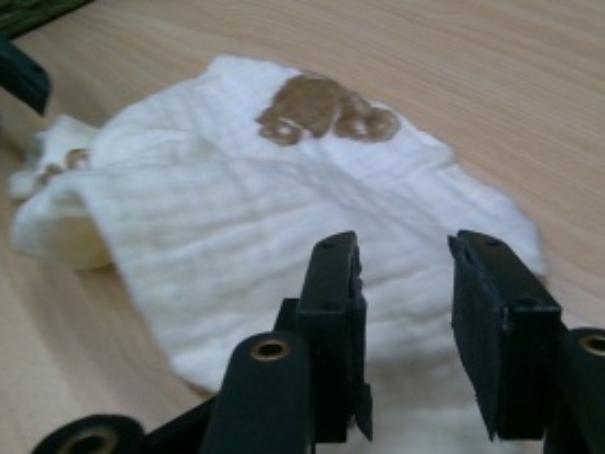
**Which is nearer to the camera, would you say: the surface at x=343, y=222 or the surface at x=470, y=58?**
The surface at x=343, y=222.

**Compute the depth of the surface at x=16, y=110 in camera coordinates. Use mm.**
304 mm.

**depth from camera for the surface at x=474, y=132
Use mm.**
214 mm.

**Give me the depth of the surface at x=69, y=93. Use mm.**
306 mm.

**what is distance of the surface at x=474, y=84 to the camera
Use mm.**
234 mm.

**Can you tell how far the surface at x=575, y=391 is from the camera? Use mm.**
59 mm.

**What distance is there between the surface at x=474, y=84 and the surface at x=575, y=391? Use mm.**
206 mm.

